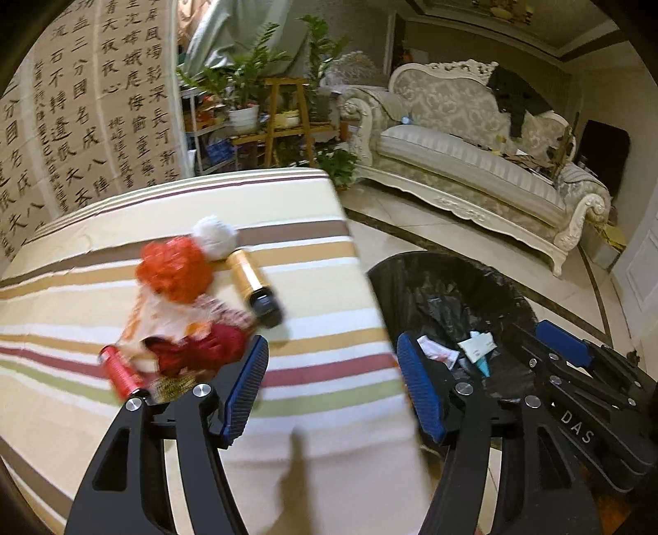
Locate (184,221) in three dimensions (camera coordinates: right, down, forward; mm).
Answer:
(-179, -67, 264)

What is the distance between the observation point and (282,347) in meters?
0.163

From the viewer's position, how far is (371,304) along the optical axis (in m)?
0.192

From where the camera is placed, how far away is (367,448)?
11.8 cm

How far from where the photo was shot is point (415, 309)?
34.8 cm

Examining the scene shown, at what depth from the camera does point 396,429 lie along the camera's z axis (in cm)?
12.6

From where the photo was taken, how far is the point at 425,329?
1.114 feet

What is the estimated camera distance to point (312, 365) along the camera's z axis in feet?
0.509

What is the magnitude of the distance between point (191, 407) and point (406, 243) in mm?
1319

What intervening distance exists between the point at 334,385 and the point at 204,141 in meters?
1.457

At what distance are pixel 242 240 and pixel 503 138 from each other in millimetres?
1716

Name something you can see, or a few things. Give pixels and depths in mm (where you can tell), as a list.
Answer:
- gold bottle (253, 284): 175 mm
- striped worktop (321, 288): 202 mm
- red bottle (119, 373)

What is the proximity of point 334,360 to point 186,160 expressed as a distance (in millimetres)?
1124

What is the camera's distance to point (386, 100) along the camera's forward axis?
1.326 metres

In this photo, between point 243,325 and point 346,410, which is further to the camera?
point 243,325

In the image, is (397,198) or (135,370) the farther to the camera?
(397,198)

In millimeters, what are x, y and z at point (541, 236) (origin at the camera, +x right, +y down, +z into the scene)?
(1280, -250, 1126)

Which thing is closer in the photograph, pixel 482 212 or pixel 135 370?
pixel 135 370
